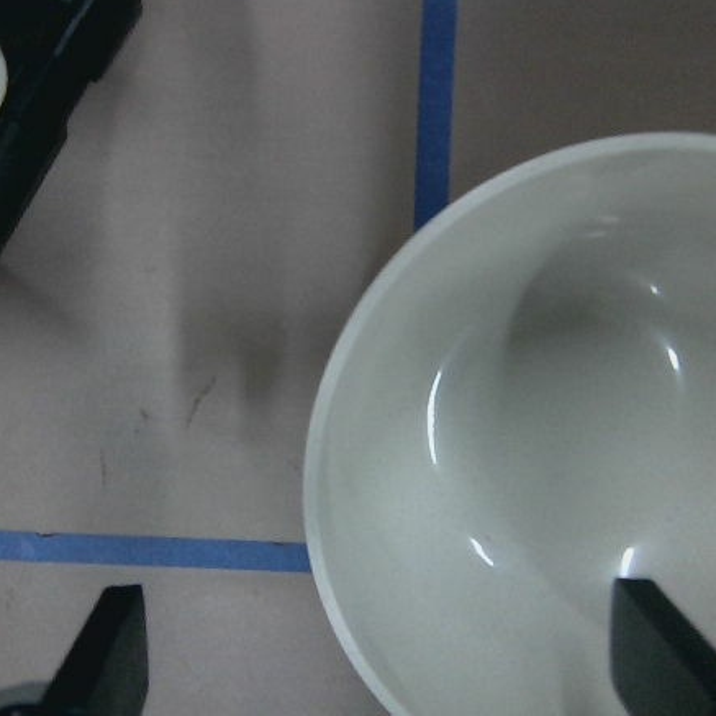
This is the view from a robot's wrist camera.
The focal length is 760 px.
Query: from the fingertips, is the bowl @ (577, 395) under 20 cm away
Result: yes
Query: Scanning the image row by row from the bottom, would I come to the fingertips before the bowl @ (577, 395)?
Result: yes
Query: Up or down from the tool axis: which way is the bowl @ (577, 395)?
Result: up
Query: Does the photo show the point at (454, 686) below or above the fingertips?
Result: below
